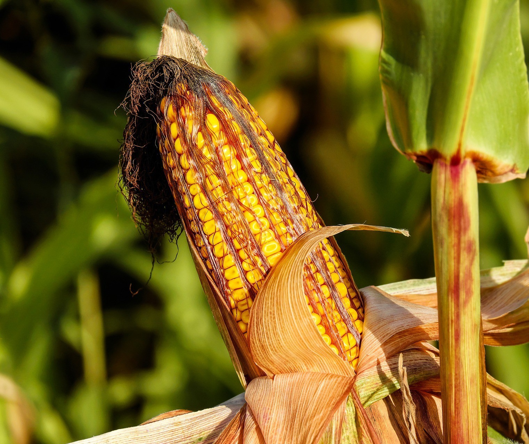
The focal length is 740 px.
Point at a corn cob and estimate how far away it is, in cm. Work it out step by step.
Location: (248, 207)
Edges: (172, 91), (353, 366)
Apparent span = √((353 − 172)² + (366 − 91)²) = 329 px
Physical span ≈ 15.5 cm
Distance from the camera = focal length × physical span / apparent span = 740 × 15.5 / 329 = 34.9 cm
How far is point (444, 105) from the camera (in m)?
0.29
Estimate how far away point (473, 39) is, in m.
0.28
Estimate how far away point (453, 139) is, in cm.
28.7
